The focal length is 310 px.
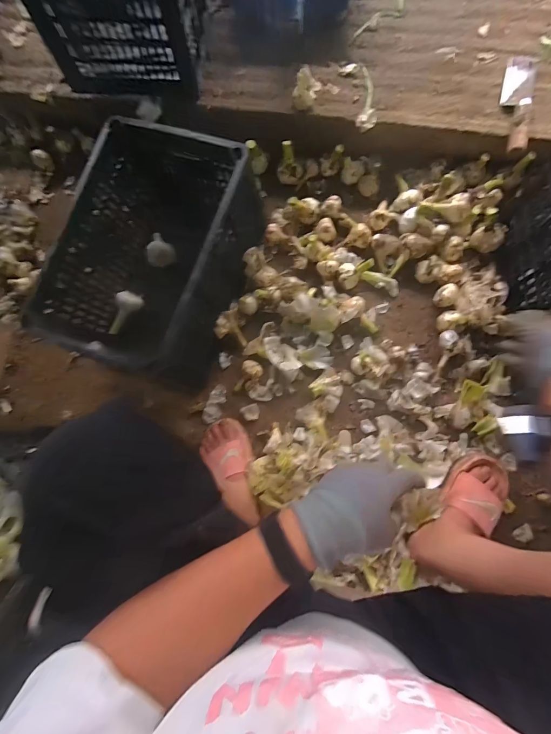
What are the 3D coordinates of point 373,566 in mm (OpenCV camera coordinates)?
(178, 362, 560)

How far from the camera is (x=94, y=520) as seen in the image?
0.410 metres

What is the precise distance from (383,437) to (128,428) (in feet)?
1.583

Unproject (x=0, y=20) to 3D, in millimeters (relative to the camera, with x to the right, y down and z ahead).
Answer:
(-837, -1054, 940)

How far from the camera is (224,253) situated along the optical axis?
2.002 feet

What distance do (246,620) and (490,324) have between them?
67.7cm

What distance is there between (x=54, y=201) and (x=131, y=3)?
0.573 m

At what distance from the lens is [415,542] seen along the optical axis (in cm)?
60.6

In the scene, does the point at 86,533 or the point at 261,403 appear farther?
the point at 261,403

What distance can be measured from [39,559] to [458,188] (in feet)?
3.213

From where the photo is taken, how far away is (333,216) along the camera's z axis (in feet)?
2.387

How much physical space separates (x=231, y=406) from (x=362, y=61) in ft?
2.757

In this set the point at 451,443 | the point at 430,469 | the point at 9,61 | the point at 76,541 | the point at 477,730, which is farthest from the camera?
the point at 9,61

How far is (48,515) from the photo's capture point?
0.336 meters

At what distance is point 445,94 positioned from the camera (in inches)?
25.82

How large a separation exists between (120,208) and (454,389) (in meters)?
0.847

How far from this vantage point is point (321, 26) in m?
0.716

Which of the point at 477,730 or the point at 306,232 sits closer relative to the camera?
the point at 477,730

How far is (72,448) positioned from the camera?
34.2cm

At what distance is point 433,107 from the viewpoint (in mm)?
650

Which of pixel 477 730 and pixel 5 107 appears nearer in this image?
pixel 477 730

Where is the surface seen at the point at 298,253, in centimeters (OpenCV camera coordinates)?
(5.5, -27.3, 74.2)

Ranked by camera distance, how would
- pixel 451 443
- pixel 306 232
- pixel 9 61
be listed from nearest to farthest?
pixel 451 443 < pixel 306 232 < pixel 9 61
